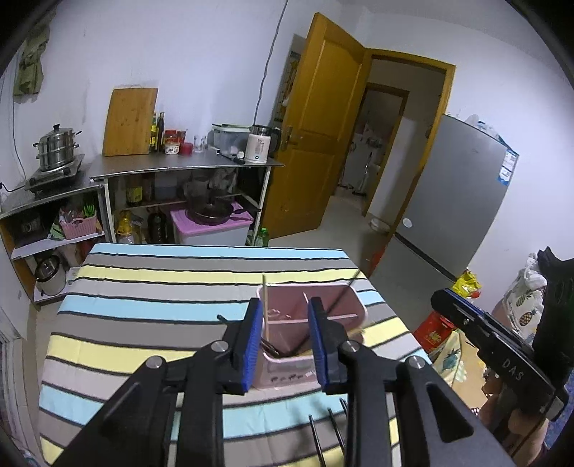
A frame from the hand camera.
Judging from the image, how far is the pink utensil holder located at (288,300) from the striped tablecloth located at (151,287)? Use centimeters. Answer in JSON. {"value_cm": 28.4}
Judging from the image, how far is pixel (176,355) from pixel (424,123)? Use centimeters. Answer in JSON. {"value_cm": 315.9}
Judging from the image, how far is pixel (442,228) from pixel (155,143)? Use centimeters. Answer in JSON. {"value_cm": 176.6}
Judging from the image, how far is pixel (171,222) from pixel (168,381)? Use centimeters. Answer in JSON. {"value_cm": 154.3}
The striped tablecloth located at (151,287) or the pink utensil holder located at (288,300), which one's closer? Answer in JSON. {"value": "pink utensil holder"}
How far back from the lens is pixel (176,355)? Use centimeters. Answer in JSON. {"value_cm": 28.8}
